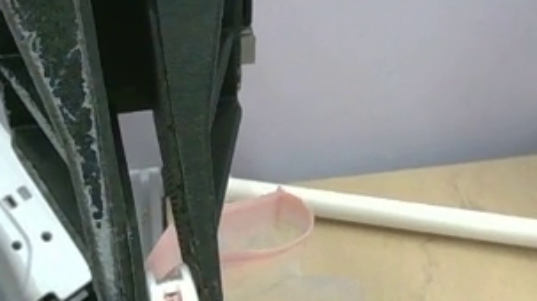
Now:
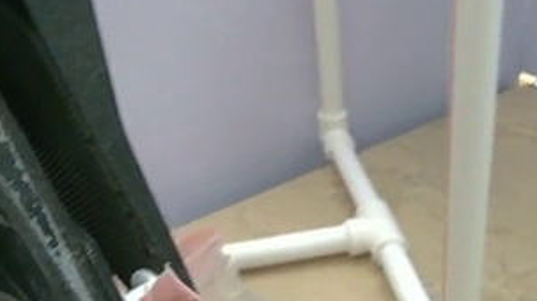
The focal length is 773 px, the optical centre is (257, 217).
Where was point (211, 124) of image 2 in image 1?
[453, 79]
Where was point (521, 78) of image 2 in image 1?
out of view
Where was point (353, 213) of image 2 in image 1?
out of view
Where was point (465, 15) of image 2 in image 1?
out of view
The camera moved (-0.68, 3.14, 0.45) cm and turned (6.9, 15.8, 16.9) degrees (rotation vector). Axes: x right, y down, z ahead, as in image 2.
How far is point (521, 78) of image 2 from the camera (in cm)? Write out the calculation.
Same point in image 1: out of view, so can't triangulate
Depth by eye ~ 97.8 cm
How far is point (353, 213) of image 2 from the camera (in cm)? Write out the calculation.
Same point in image 1: out of view, so can't triangulate
Depth by eye ~ 76.6 cm
